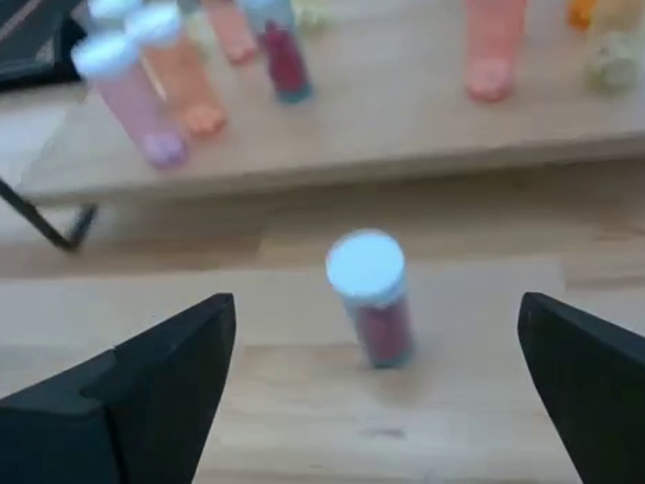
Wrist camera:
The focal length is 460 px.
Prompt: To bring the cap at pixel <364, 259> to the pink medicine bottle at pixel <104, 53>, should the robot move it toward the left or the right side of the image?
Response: Left.

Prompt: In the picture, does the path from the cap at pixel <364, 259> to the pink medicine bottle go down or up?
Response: Up.

